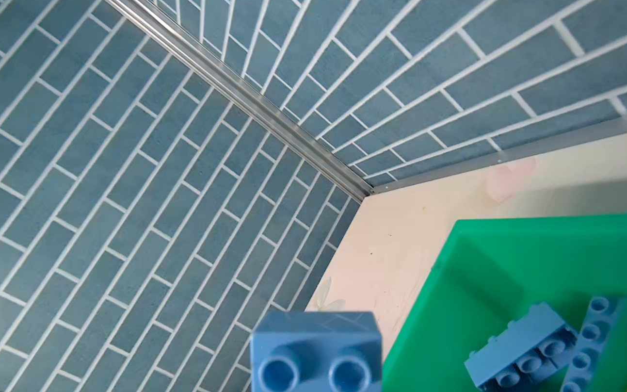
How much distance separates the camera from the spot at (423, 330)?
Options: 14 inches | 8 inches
8 inches

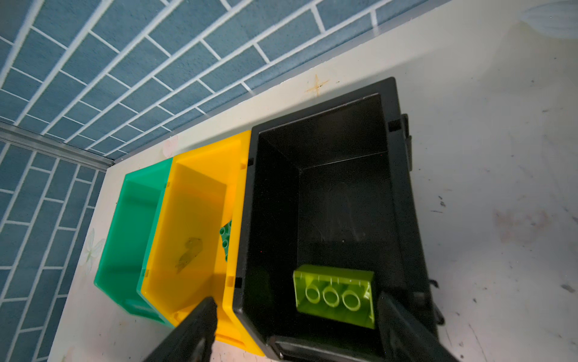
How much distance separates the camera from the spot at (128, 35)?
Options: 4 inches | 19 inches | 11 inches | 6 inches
11 inches

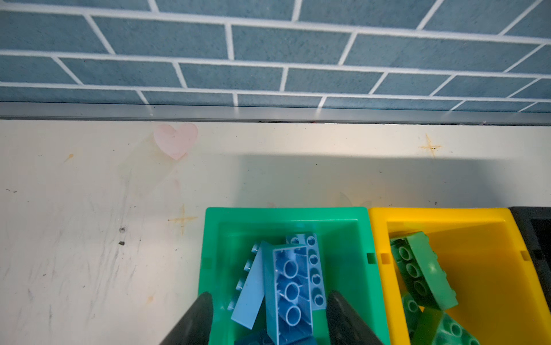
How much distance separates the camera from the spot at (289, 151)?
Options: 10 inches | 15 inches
10 inches

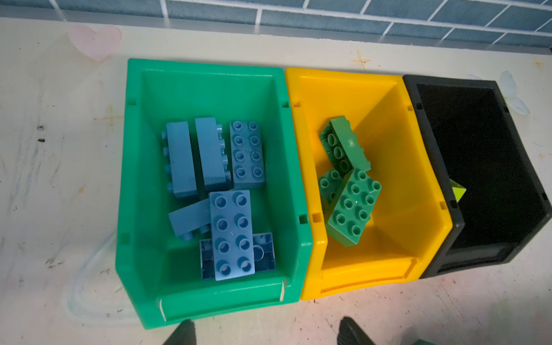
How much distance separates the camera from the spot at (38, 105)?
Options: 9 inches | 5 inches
9 inches

